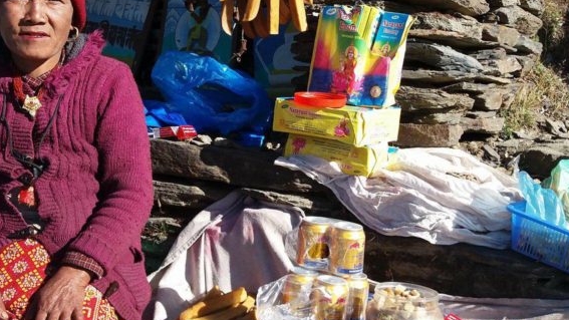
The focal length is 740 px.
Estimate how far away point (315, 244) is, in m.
2.76
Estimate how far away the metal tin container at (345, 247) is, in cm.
270.7
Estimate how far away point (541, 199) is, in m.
2.77
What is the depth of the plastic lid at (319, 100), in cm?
324.2
